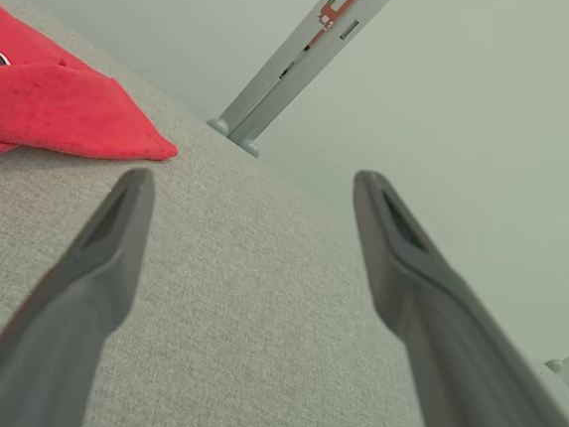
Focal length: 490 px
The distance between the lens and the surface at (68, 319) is 6.9 cm.
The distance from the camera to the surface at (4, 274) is 21.7 cm.
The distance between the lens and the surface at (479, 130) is 83.8 cm.
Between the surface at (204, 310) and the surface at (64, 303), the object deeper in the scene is the surface at (204, 310).
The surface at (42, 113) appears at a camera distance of 25.2 cm.
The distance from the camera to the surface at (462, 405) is 6.8 cm.
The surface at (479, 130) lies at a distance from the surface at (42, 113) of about 75.0 cm.
